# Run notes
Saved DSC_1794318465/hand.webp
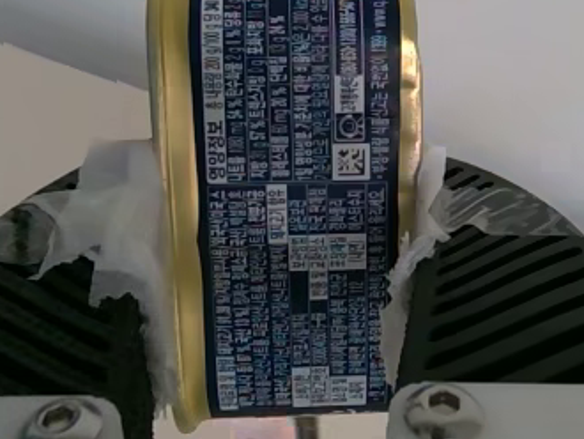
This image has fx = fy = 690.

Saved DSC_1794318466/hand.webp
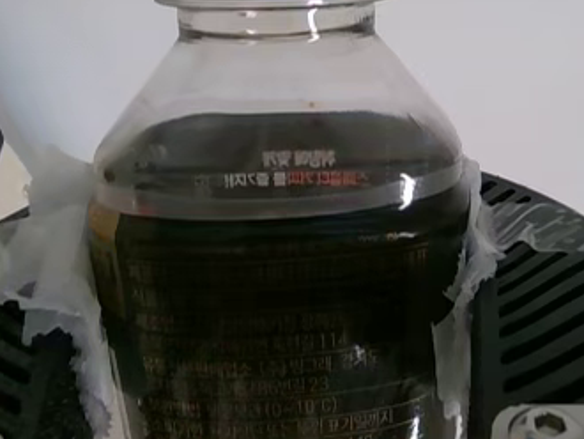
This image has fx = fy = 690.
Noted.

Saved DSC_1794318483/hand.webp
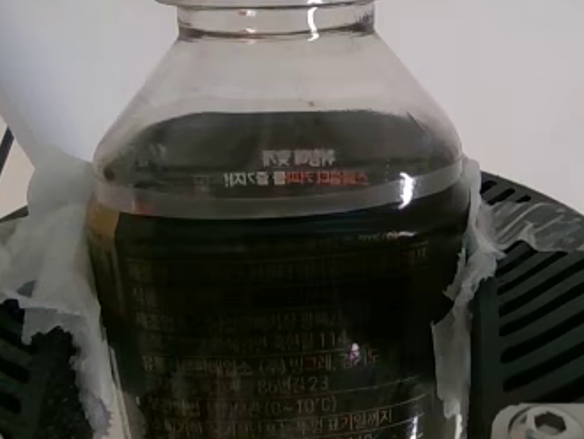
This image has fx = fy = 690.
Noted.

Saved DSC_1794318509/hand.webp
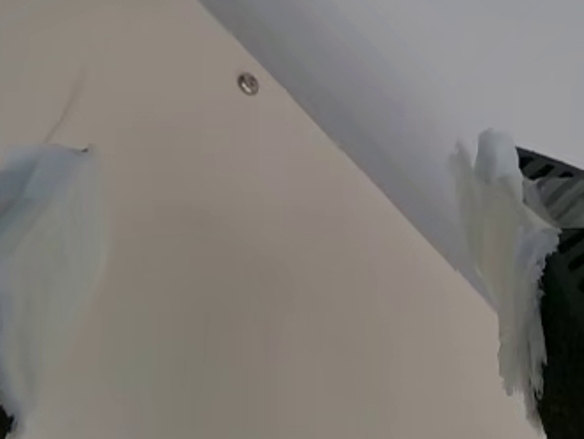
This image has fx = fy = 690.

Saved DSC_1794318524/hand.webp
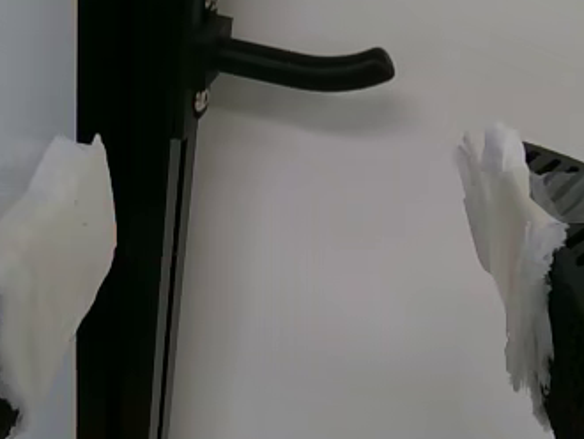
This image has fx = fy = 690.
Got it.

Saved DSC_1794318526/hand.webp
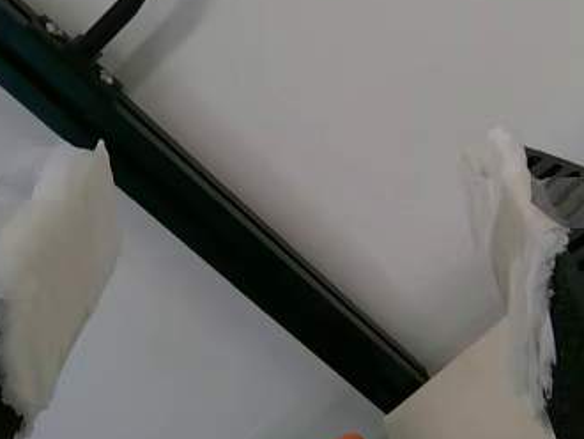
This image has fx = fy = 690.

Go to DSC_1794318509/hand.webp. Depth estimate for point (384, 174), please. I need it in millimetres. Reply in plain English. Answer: Depth: 500 millimetres.
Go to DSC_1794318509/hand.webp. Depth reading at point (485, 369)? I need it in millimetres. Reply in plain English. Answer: Looks like 454 millimetres.
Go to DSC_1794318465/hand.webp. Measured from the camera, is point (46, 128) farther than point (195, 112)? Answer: yes
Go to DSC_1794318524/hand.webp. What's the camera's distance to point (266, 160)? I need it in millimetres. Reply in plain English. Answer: I'd estimate 344 millimetres.
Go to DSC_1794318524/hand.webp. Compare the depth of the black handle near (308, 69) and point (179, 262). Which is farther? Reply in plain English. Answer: I'd go with point (179, 262).
